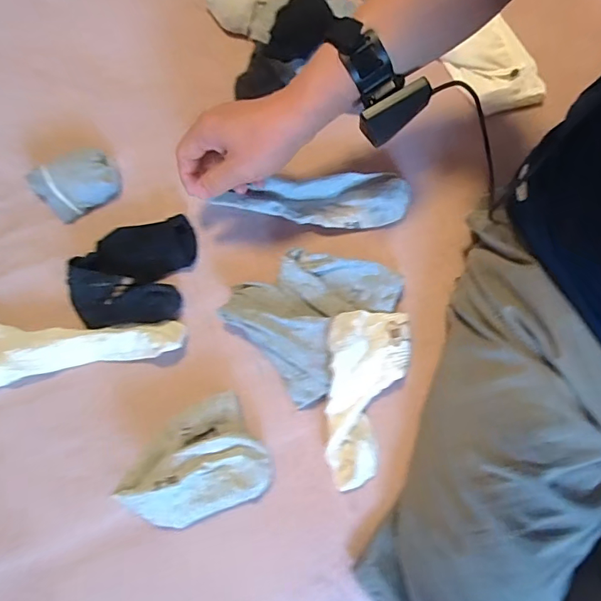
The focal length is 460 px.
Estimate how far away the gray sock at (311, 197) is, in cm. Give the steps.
Opposite edges: (210, 201), (411, 201)
True size ≈ 22.7 cm
Apparent size = 411 − 210 = 201 px
Distance = focal length × true size / apparent size = 460 × 22.7 / 201 = 52.0 cm
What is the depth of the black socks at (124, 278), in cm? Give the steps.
Opposite edges: (67, 265), (194, 265)
True size ≈ 13.4 cm
Apparent size = 194 − 67 = 127 px
Distance = focal length × true size / apparent size = 460 × 13.4 / 127 = 48.5 cm
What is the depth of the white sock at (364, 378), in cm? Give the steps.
Opposite edges: (364, 310), (356, 490)
True size ≈ 17.8 cm
Apparent size = √((364 − 356)² + (490 − 310)²) = 180 px
Distance = focal length × true size / apparent size = 460 × 17.8 / 180 = 45.5 cm
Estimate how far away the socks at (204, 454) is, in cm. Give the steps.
Opposite edges: (132, 513), (258, 440)
True size ≈ 13.6 cm
Apparent size = √((258 − 132)² + (513 − 440)²) = 146 px
Distance = focal length × true size / apparent size = 460 × 13.6 / 146 = 42.8 cm
